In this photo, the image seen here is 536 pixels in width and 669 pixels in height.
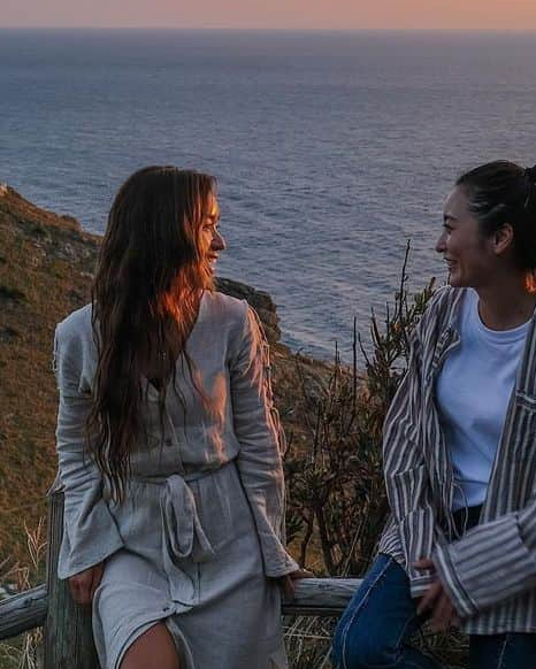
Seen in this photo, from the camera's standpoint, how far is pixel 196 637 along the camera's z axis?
331 centimetres

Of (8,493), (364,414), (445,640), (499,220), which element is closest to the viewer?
(499,220)

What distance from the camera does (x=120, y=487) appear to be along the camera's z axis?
3332 mm

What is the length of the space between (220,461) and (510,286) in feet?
2.70

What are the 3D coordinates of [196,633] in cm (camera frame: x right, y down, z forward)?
(-18, 73, 331)

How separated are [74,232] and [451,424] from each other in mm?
59825

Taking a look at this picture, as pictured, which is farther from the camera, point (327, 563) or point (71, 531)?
point (327, 563)

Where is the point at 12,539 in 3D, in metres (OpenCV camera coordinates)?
(-6.91, 5.56, 36.15)

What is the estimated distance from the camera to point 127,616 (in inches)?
128

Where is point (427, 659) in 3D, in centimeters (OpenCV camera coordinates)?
(39, 80, 337)

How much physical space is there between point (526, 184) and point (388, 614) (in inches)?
42.7

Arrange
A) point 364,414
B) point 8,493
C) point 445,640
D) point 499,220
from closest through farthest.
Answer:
point 499,220
point 445,640
point 364,414
point 8,493

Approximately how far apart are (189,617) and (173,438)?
0.44m

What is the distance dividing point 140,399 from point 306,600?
750mm

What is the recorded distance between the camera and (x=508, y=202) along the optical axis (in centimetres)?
324

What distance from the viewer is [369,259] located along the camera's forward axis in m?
61.3

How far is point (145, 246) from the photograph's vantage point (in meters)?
3.26

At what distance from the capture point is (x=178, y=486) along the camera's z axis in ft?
10.8

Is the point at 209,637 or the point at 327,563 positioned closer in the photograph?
the point at 209,637

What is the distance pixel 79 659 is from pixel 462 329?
4.38 ft

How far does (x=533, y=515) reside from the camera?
124 inches

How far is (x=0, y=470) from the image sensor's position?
135 ft

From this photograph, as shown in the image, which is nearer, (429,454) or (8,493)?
(429,454)
